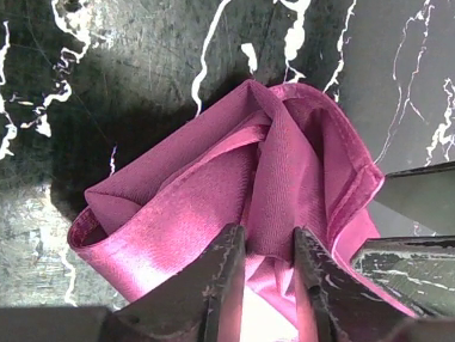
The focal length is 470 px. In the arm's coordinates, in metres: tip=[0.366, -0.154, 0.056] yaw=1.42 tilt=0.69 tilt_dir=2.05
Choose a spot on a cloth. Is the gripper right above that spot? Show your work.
Cloth: pixel (271, 160)
Where the gripper would land: (271, 237)
Gap right in the image ≈ 0.007 m
Gap up in the image ≈ 0.020 m
Image right, in the arm's axes = (cos(yaw), sin(yaw)) = (cos(1.42), sin(1.42)) = (0.150, 0.989)
Image up, in the arm's axes = (-sin(yaw), cos(yaw)) = (-0.989, 0.150)
Move = gap right * image right + gap up * image up = 0.007 * (0.150, 0.989) + 0.020 * (-0.989, 0.150) = (-0.019, 0.010) m
New position = tip + move = (0.366, -0.154) + (-0.019, 0.010) = (0.347, -0.144) m
Distance to move = sqrt((-0.019)^2 + 0.010^2) = 0.021 m
Lined up (within 0.02 m)? 0.021 >= 0.02, so no
